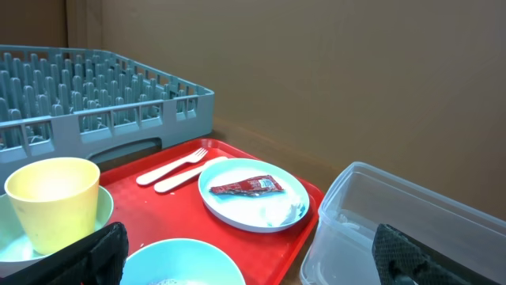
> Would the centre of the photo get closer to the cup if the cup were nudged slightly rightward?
Yes
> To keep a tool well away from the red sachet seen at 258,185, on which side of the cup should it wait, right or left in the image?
Left
